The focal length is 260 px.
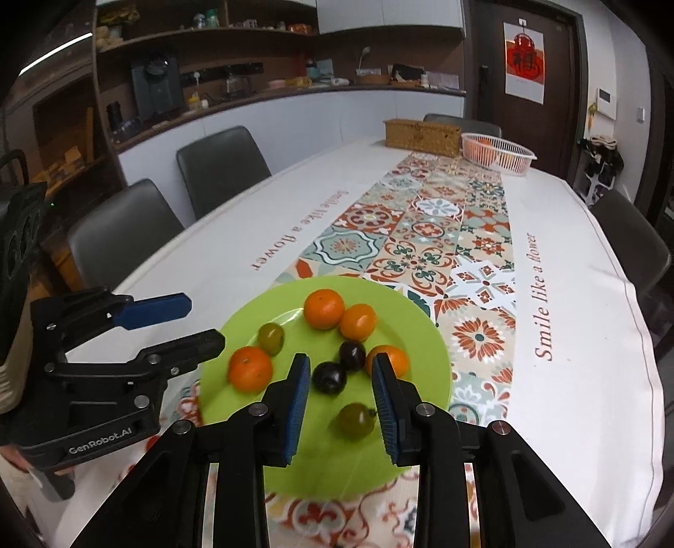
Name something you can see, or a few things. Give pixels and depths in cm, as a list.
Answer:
- green plate (425, 333): 22.5 cm
- wicker box (421, 132): 70.7 cm
- white plastic basket (496, 154): 60.7 cm

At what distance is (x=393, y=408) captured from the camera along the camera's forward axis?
0.077 meters

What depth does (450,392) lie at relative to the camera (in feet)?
0.589

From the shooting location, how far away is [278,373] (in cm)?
22.3

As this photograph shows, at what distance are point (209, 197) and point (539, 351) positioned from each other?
1048mm

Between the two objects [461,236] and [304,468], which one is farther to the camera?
[461,236]

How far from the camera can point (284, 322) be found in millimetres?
263

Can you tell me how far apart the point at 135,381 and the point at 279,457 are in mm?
76

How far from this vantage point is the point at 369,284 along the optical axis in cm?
27.5

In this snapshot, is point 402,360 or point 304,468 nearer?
point 304,468

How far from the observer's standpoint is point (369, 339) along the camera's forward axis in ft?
0.790

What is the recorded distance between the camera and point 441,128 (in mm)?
668

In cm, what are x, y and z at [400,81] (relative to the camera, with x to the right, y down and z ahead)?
(42.0, -147.5, 136.4)

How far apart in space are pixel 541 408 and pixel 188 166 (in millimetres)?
1121

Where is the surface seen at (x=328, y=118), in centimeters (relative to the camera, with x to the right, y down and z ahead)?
(-8.6, -116.8, 148.7)

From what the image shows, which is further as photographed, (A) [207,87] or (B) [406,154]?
(A) [207,87]

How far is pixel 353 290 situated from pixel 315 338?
6.5cm

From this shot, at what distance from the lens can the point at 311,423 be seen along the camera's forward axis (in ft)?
0.617
